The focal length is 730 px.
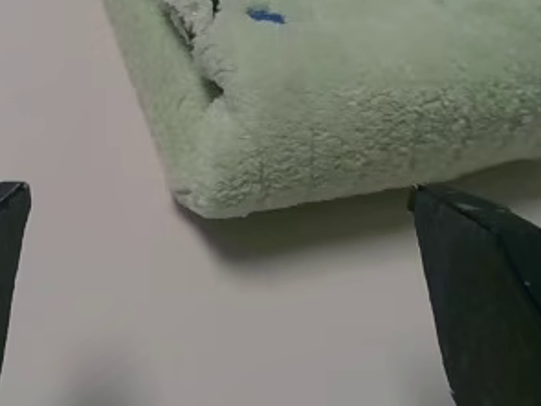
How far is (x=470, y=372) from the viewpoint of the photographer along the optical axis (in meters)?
0.104

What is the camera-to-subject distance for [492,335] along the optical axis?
9.9cm

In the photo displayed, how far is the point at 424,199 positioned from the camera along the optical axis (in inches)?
4.84

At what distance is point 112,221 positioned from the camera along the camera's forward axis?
183 mm

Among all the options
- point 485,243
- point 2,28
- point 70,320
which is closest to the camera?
point 485,243

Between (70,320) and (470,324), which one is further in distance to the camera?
(70,320)

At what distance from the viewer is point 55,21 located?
0.750 ft

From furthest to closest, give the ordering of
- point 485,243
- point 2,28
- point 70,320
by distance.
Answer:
point 2,28 > point 70,320 > point 485,243

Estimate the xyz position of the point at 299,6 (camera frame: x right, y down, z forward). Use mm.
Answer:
(7, -51, 189)

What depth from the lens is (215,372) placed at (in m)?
0.163

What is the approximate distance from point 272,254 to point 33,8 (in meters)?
0.120

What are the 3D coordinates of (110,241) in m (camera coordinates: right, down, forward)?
(-0.040, 0.010, 0.180)

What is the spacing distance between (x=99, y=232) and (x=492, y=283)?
0.108 metres

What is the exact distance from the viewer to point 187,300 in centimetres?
17.4

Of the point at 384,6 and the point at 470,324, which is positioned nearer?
the point at 470,324

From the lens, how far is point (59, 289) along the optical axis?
0.168 m

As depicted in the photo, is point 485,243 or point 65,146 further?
point 65,146

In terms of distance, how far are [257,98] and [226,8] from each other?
0.031m

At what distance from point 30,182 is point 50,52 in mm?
54

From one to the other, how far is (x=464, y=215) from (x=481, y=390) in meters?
0.024

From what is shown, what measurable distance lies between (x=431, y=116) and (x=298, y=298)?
53 millimetres

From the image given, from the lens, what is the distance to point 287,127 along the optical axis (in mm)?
166

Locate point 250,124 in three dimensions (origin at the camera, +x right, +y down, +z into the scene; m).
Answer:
(-0.005, -0.018, 0.164)
